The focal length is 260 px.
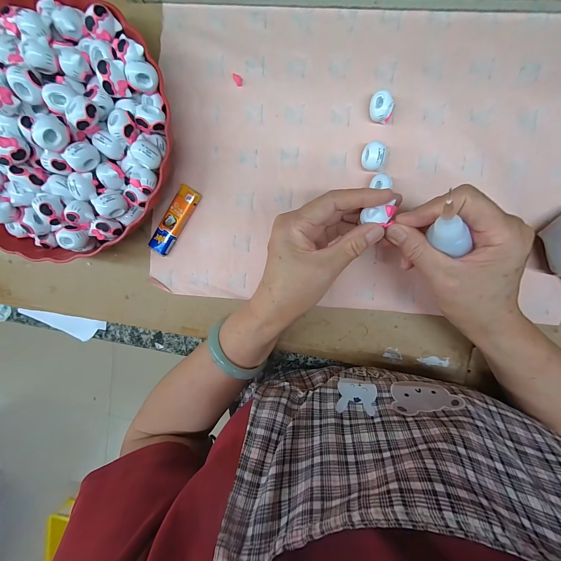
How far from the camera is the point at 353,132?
0.846ft

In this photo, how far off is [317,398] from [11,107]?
346mm

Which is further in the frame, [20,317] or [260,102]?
[20,317]

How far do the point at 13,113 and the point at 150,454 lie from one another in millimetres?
315

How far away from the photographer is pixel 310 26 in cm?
25.0

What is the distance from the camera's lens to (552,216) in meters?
0.250

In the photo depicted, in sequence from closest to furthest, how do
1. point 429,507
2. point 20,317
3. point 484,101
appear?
point 429,507 < point 484,101 < point 20,317

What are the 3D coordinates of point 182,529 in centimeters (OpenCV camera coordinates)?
(-6.0, 15.2, 15.6)

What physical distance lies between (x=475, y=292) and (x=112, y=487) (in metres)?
0.319

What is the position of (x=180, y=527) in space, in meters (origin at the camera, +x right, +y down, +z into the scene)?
(-0.061, 0.151, 0.157)

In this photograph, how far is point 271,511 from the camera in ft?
0.495

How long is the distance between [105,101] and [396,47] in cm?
27.4

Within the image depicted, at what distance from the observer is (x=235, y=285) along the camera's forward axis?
286 mm

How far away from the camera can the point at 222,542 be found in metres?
0.140

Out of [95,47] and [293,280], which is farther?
[95,47]

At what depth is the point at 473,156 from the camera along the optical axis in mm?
248

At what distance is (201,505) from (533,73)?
451 millimetres

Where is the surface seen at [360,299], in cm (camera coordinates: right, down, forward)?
(8.6, 2.0, 27.5)

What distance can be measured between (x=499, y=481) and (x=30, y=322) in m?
0.483

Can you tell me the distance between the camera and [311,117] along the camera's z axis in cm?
26.1

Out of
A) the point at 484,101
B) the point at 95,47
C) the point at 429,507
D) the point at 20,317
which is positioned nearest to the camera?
the point at 429,507

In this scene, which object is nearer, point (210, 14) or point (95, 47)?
point (95, 47)

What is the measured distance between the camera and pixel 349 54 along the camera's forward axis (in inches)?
9.88
